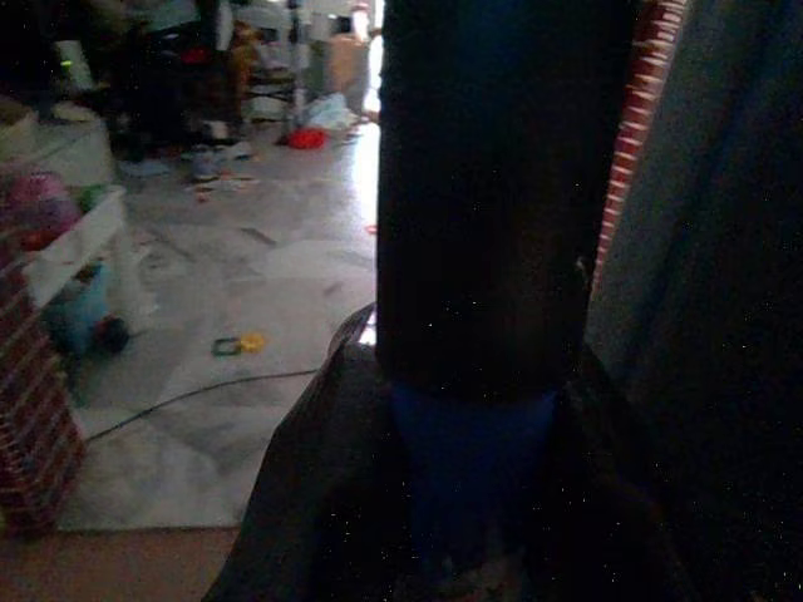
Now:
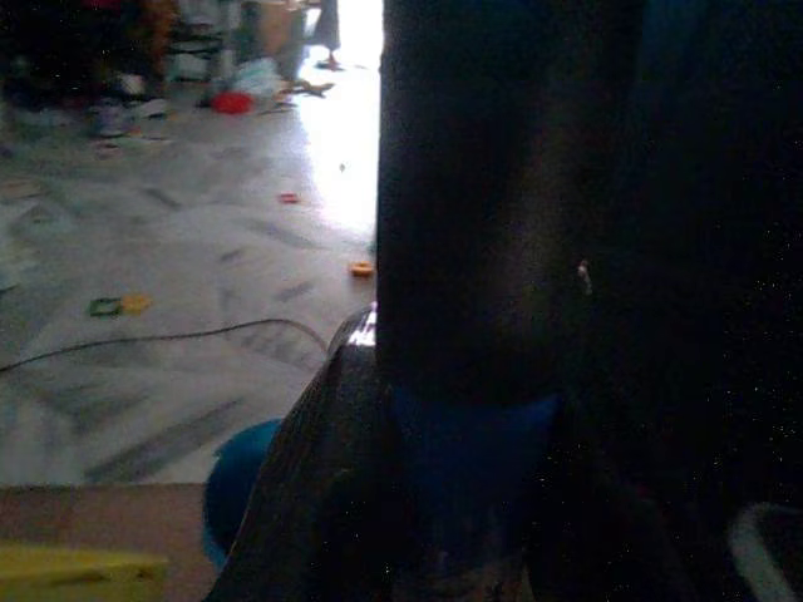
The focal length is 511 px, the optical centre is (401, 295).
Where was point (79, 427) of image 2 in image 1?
[222, 466]
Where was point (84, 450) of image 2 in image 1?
[231, 490]
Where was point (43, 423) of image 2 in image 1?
[190, 463]
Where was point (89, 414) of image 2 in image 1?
[229, 454]
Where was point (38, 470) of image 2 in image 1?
[193, 510]
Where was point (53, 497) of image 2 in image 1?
[210, 536]
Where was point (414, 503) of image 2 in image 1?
on the gripper
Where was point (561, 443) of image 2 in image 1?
on the gripper
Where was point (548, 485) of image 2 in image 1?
on the gripper
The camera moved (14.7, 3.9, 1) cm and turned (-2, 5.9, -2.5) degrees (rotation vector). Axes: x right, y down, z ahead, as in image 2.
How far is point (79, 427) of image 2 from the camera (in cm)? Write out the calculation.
Same point in image 1: (222, 466)
Lens distortion: small
Corrected for the turn = (222, 466) rotated by (2, -5.9, 2.5) degrees = (156, 444)
Parallax in x = 156 - 79 = 77 px
Pixels from centre = 156 - 401 = -245 px
Depth = (focal length * move right - pixels from centre * move ahead) / parallax = (511 * 14.7 - (-245) * 1) / 77 = (7511.7 - (-245)) / 77 = 7756.7 / 77 = 100.7 cm
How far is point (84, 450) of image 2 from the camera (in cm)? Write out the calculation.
Same point in image 1: (231, 490)
Lens distortion: small
Corrected for the turn = (231, 490) rotated by (2, -5.9, 2.5) degrees = (165, 468)
Parallax in x = 165 - 84 = 81 px
Pixels from centre = 165 - 401 = -236 px
Depth = (focal length * move right - pixels from centre * move ahead) / parallax = (511 * 14.7 - (-236) * 1) / 81 = (7511.7 - (-236)) / 81 = 7747.7 / 81 = 95.7 cm
